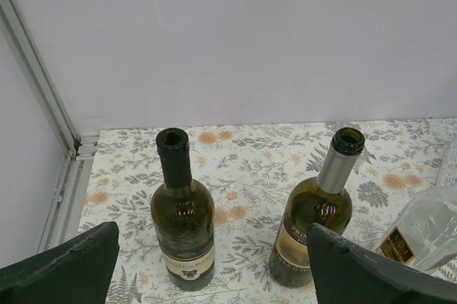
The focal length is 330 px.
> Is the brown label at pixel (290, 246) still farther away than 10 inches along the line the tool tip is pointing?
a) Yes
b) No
b
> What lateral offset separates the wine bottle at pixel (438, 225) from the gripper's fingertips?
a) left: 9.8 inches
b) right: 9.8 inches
b
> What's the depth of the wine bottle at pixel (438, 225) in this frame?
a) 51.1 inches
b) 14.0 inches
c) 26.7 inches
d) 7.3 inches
b
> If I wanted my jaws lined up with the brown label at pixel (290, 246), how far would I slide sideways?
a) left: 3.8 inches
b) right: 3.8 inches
b
